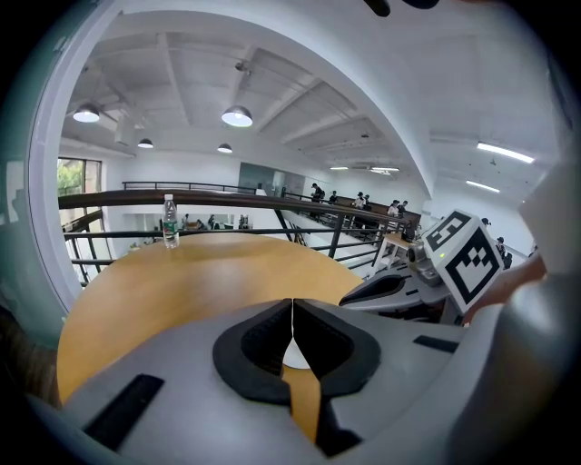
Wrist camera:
[request] Distance, pixel (327, 153) to pixel (230, 215) in centimeters? Tell me briefly.
[reply] The distance of pixel (327, 153) from pixel (230, 215) is about 542.6 cm.
[request] What's the distance from my viewpoint to pixel (327, 153) in centimeters? Tell me briefly.
[reply] Pixel (327, 153) appears at a camera distance of 584.5 cm.
[request] So how far away from us is pixel (253, 269) in this picture in centimeters? Tell me briefly.
[reply] The camera is separated from pixel (253, 269) by 48.4 cm.
